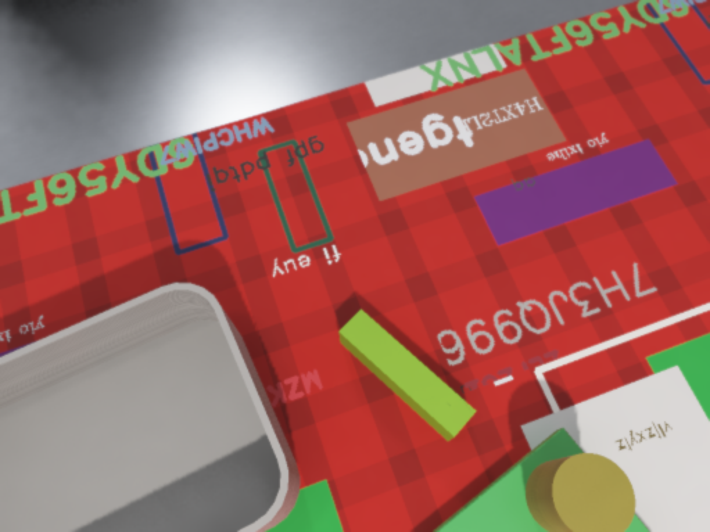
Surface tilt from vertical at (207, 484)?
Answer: 90 degrees.
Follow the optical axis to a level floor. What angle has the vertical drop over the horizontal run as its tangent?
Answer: 68 degrees.
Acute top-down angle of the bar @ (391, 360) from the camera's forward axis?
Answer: 46 degrees.
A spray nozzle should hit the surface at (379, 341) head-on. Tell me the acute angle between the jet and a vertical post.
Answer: 0 degrees.
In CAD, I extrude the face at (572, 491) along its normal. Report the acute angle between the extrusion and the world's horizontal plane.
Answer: 90 degrees.
